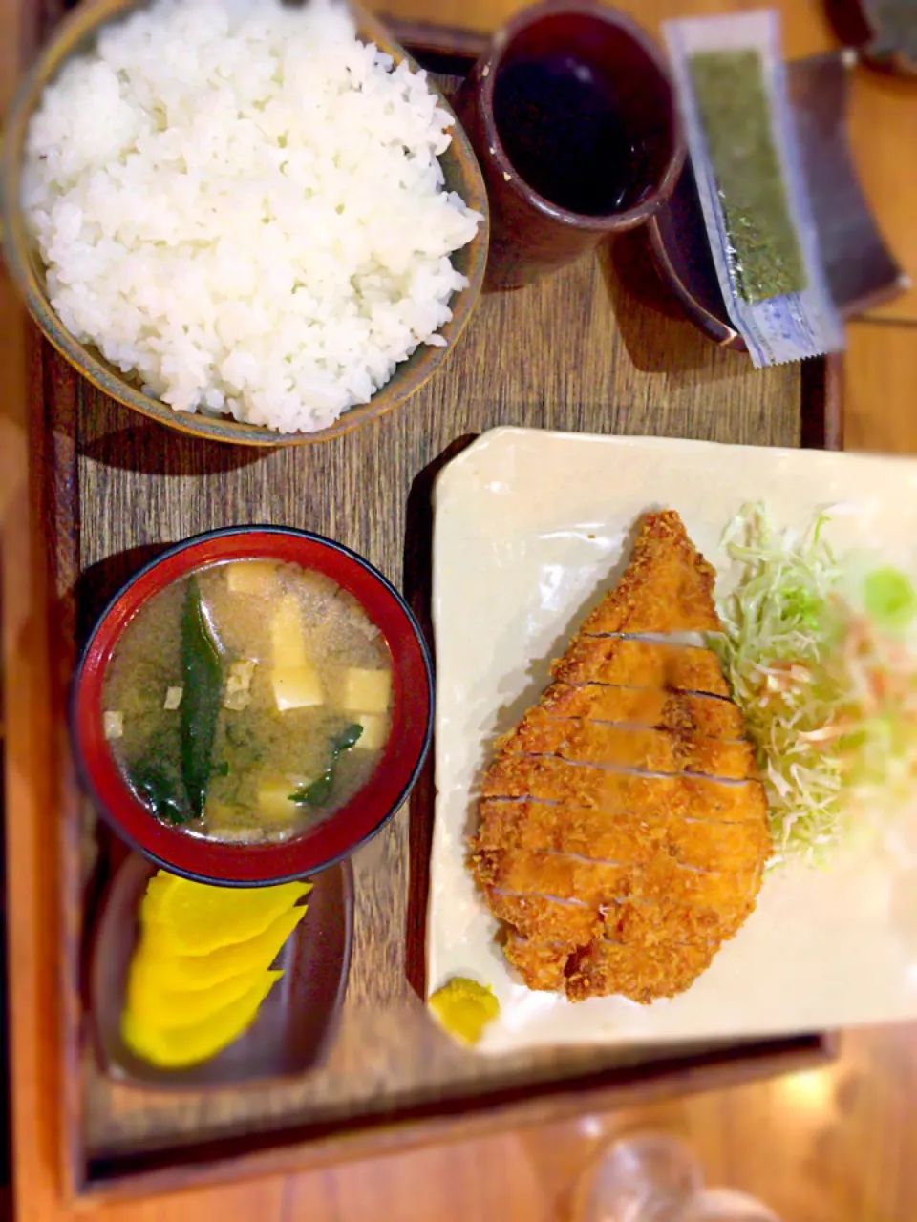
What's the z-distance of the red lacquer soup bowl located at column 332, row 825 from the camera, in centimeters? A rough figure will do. 34 cm
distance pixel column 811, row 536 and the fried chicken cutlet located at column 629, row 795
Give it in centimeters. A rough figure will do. 11 cm
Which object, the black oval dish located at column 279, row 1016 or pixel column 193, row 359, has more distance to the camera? the black oval dish located at column 279, row 1016
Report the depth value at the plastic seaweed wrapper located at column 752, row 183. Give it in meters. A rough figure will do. 0.34 m
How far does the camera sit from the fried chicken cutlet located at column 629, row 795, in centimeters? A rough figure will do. 36 cm
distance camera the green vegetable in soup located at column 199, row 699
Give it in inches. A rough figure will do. 13 in
